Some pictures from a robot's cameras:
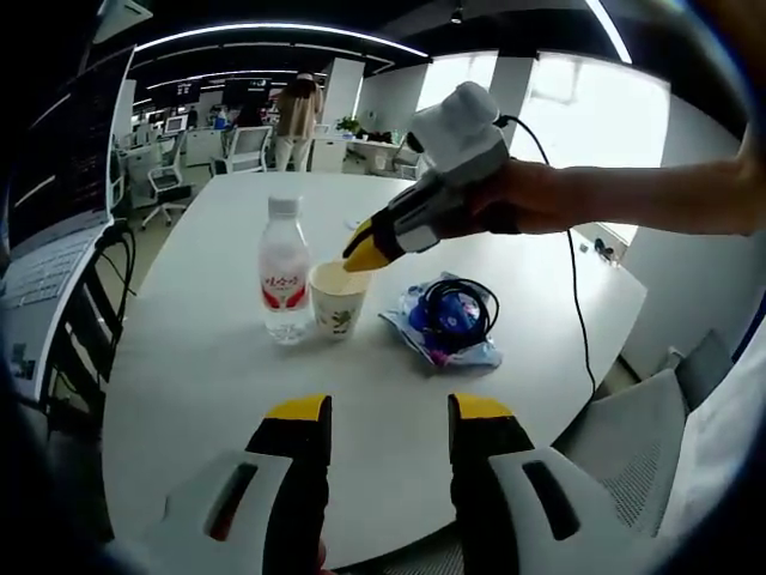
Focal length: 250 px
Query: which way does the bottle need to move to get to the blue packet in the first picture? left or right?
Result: right
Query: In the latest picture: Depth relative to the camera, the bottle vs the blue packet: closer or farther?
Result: closer
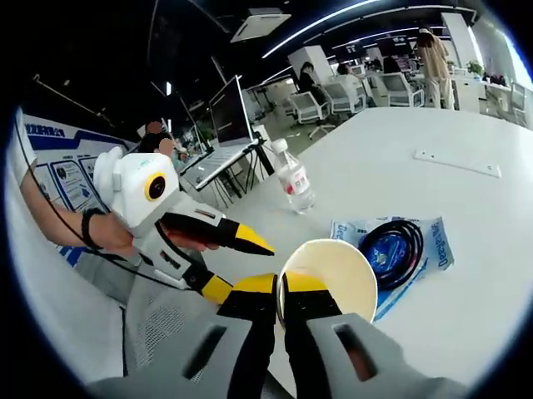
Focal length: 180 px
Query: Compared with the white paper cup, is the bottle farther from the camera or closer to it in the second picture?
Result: farther
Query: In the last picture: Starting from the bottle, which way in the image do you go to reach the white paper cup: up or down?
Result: down
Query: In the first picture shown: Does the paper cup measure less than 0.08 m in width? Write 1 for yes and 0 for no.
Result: 1
